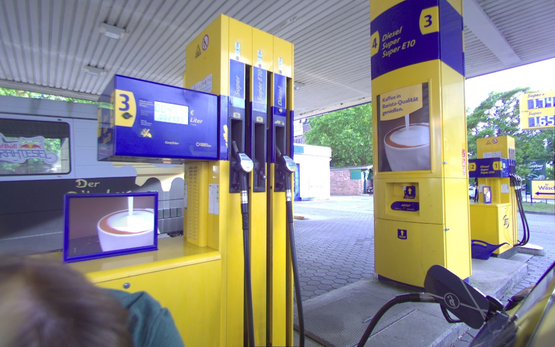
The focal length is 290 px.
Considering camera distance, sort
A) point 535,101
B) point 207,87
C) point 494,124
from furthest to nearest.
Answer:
point 494,124
point 535,101
point 207,87

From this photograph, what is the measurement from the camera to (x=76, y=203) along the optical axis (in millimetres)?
4376

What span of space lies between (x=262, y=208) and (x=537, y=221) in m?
11.8

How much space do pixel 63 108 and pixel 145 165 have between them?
57.1 inches

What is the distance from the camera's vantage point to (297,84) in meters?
1.77

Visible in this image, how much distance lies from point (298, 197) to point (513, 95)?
18.6 meters

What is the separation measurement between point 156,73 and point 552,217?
1867 cm

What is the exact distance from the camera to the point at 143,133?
4.58 feet

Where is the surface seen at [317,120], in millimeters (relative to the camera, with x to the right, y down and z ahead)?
(6003, -6616, 39706)

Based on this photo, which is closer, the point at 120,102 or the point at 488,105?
the point at 120,102

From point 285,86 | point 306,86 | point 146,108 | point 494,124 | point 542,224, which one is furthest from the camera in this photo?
point 494,124

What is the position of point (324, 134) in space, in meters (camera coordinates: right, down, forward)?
(6.62, -4.46, 37.53)

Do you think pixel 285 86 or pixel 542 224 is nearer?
pixel 285 86

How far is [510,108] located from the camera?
77.4 feet

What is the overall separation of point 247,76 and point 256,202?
9.39 metres

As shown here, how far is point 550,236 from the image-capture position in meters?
8.42

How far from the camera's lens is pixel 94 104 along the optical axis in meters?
4.71

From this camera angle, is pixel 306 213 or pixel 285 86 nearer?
pixel 285 86

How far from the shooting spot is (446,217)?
12960 mm

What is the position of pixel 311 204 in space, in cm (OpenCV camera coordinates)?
(254, 227, 1954)

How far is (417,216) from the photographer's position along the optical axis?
13051mm

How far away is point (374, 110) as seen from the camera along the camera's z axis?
12.7ft

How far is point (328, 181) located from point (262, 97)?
24411mm
